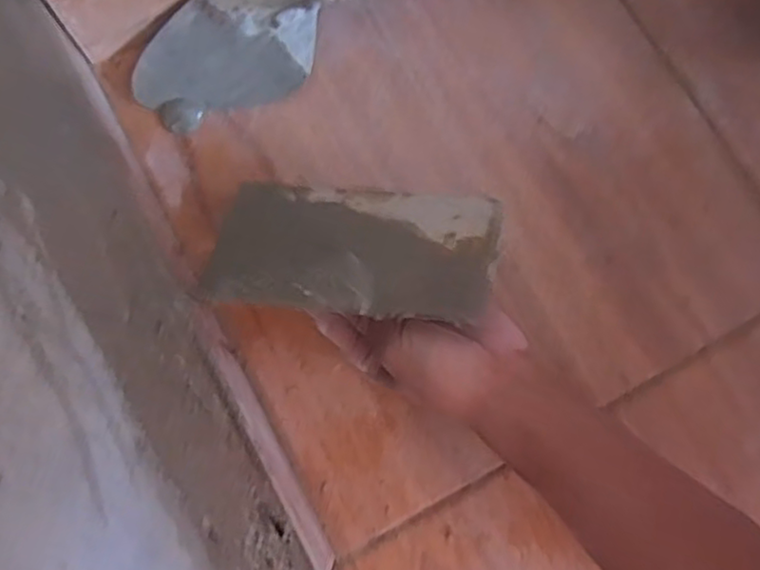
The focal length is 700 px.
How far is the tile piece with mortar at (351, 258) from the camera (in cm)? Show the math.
Opposite edges: (216, 237), (495, 270)
Real span ~ 16.0 cm
Apparent span = sqrt((495 - 216)**2 + (270 - 237)**2) = 281 px
Depth = focal length * real span / apparent span = 700 * 16.0 / 281 = 39.9 cm
